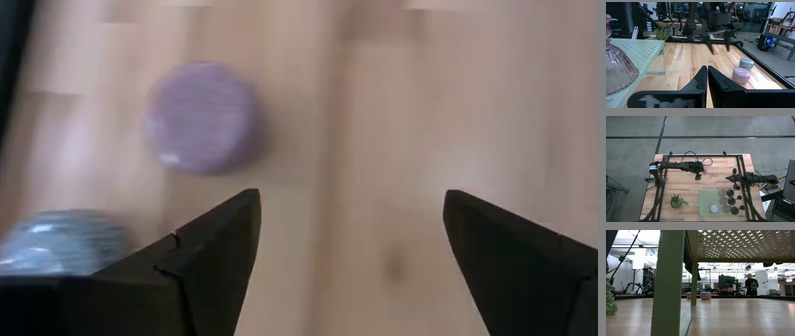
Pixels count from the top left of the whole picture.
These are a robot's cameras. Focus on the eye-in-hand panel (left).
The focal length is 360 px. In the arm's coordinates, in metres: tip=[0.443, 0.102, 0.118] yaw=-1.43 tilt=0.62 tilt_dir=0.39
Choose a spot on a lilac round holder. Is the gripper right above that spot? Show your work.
Lilac round holder: pixel (204, 117)
Where the gripper would land: (370, 217)
Gap right in the picture ≈ -0.080 m
Gap up in the picture ≈ 0.049 m
Picture right, in the arm's axes = (cos(yaw), sin(yaw)) = (cos(-1.43), sin(-1.43)) = (0.140, -0.990)
Picture up, in the arm's axes = (-sin(yaw), cos(yaw)) = (0.990, 0.140)
Move = gap right * picture right + gap up * picture up = -0.080 * (0.140, -0.990) + 0.049 * (0.990, 0.140) = (0.037, 0.086) m
New position = tip + move = (0.443, 0.102) + (0.037, 0.086) = (0.480, 0.188) m
Length of the move = sqrt(0.037^2 + 0.086^2) = 0.094 m
Lined up (within 0.02 m)? 0.094 >= 0.02, so no
